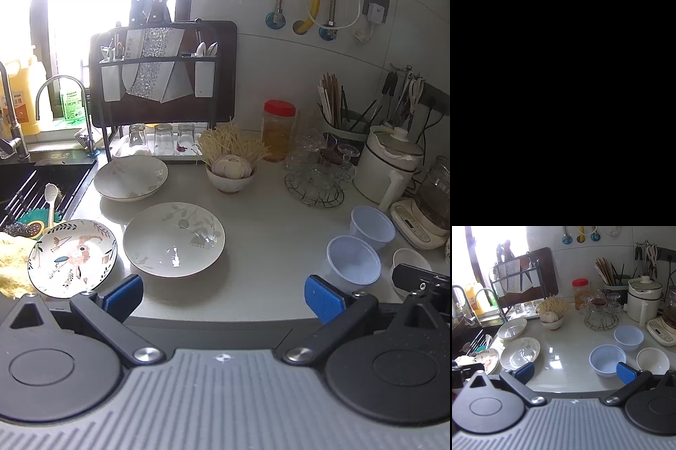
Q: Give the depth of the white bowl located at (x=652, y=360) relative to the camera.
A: Maybe 36.1 cm.
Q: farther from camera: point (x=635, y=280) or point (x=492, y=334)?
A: I think point (x=492, y=334).
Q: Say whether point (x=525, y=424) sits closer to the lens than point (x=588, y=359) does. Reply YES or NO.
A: YES
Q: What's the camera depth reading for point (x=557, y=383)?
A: Somewhere near 40.1 cm.
